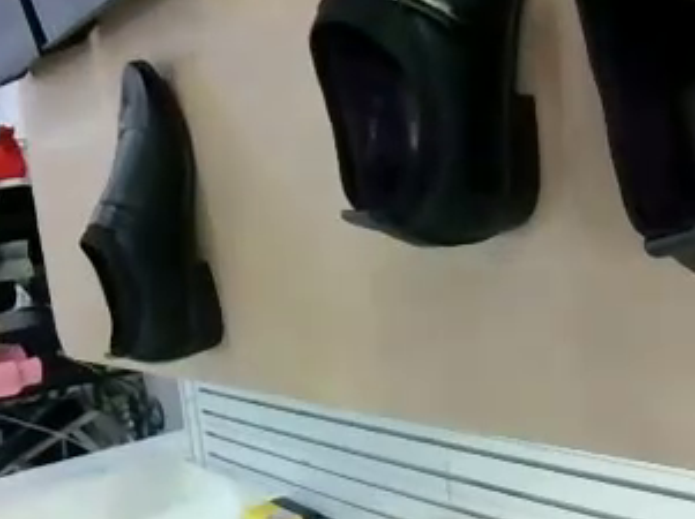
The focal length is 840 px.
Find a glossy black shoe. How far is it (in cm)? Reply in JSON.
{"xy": [139, 241], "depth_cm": 69.3}
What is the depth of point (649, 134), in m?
0.310
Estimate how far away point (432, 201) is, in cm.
39.2
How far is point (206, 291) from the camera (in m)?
0.729
